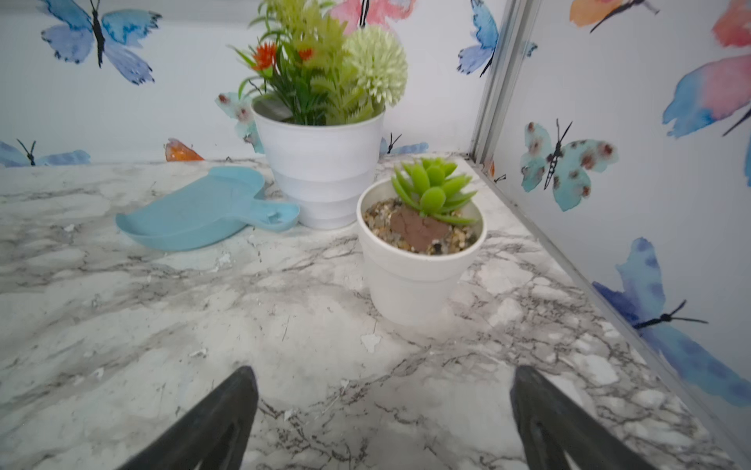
> Please estimate how far the small artificial plant at (x=431, y=193) lies ahead of the gripper tips along its pointing axis. Report lengths in centimetres.
9.3 cm.
> Is the gripper more to the left than the small artificial plant at (x=431, y=193) is?
Yes.
